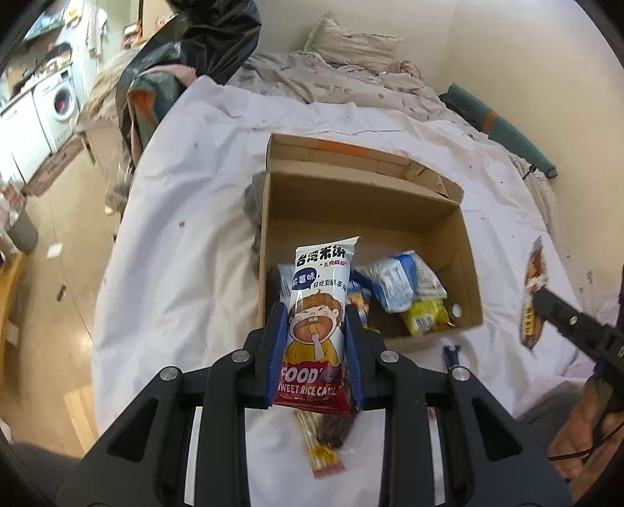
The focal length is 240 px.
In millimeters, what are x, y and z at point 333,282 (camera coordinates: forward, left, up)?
(120, -10, -17)

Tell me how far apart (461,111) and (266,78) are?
1.099 metres

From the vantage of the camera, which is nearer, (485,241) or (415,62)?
(485,241)

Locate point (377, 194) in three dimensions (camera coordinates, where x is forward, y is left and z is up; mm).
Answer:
(297, -82, 71)

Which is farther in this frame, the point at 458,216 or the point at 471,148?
the point at 471,148

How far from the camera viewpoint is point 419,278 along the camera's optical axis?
273 mm

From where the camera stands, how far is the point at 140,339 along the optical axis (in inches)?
9.58

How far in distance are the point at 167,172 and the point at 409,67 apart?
151.4 centimetres

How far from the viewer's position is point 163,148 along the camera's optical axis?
34.4cm

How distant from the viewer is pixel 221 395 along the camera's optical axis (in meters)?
0.058

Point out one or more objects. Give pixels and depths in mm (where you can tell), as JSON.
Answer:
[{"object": "bed", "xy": [187, 218], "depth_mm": 348}, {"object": "open cardboard box", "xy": [466, 249], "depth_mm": 296}, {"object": "clear stick wrapper", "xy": [326, 452]}, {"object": "blue-and-white pack", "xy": [402, 285], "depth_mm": 263}, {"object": "yellow pack", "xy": [425, 318], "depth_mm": 285}, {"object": "rice cake pack", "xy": [318, 296], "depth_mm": 117}]

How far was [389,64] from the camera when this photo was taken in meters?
1.155

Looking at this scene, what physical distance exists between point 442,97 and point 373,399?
1692 mm

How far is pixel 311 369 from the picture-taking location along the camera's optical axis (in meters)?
0.096

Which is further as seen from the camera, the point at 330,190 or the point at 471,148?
the point at 471,148

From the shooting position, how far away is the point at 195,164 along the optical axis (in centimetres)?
38.6

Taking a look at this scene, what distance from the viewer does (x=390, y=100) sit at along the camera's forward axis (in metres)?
0.774

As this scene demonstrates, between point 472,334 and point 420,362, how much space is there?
0.122 metres
